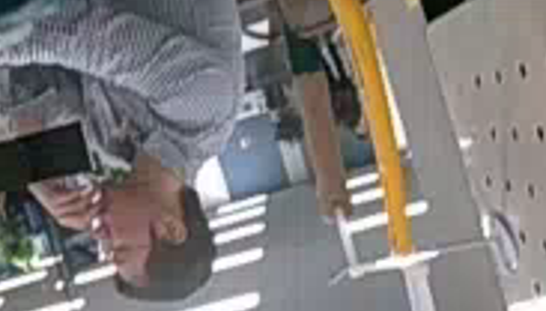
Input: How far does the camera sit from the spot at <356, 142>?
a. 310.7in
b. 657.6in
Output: a
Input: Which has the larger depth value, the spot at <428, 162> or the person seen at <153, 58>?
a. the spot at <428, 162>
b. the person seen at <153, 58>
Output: a
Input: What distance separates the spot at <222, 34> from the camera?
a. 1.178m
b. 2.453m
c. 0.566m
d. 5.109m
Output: a
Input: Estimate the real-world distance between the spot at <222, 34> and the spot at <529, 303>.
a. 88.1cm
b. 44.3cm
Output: a
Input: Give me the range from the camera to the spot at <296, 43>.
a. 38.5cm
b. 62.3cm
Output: a
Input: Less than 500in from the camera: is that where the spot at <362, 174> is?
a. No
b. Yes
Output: b
